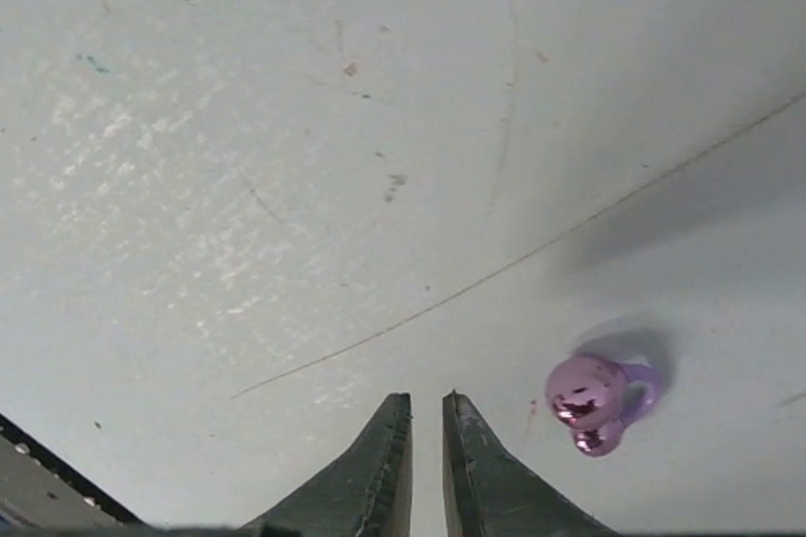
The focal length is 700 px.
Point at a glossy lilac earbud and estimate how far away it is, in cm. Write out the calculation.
Pixel: (592, 404)
Endpoints: (566, 360), (630, 424)
Apparent size = sqrt((630 - 566)**2 + (424 - 360)**2) = 91 px
Real size ~ 2.3 cm
Distance = focal length * real size / apparent size = 700 * 2.3 / 91 = 17.7 cm
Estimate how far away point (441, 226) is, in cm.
15.6
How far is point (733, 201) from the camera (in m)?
0.14
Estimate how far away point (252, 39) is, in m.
0.14
